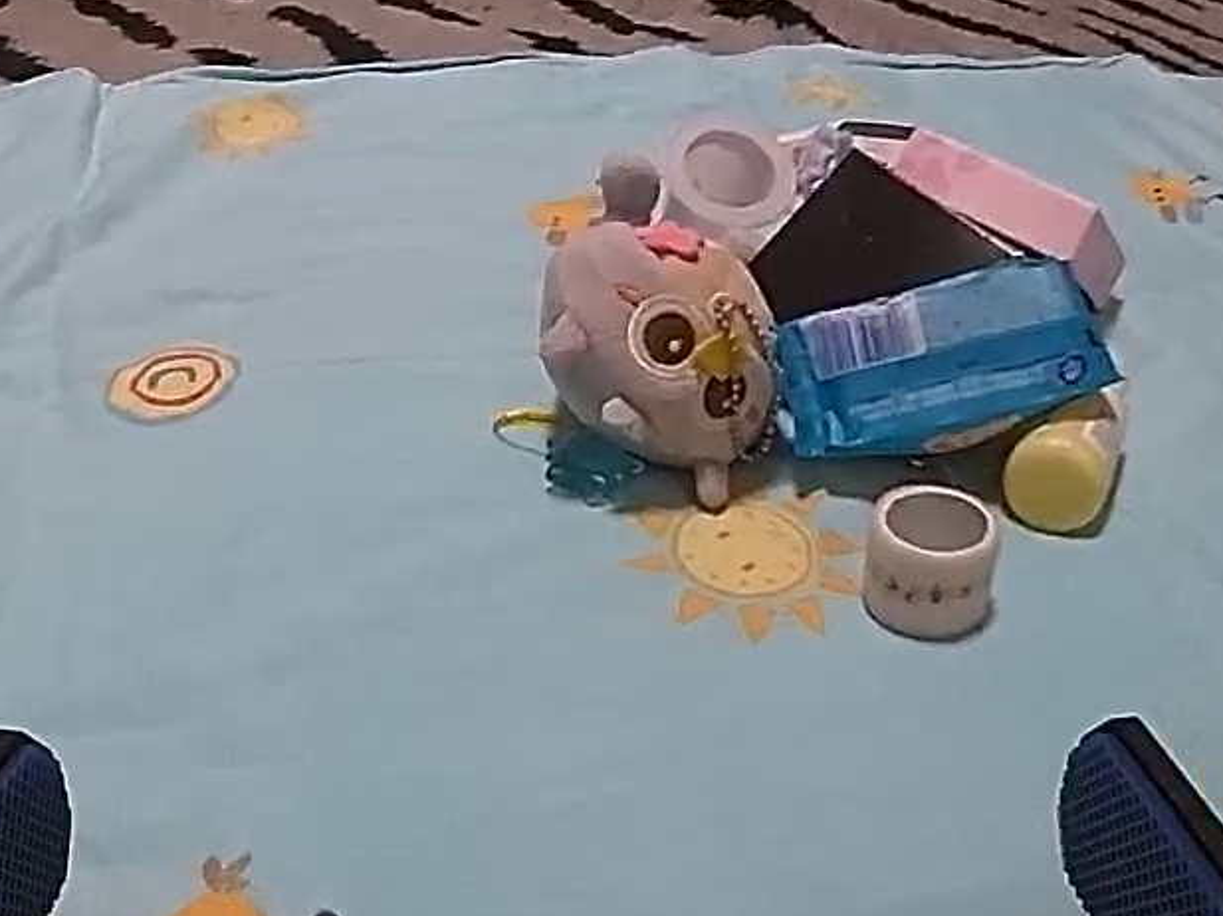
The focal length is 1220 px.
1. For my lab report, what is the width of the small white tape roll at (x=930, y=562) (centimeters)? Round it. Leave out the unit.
3
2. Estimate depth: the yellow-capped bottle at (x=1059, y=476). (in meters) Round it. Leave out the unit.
0.32
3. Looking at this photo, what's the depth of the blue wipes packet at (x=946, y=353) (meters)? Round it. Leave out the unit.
0.33
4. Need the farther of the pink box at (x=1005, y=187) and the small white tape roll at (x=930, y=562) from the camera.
pink box
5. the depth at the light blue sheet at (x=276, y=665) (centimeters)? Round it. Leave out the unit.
28
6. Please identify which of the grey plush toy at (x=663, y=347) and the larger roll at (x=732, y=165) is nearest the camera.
grey plush toy
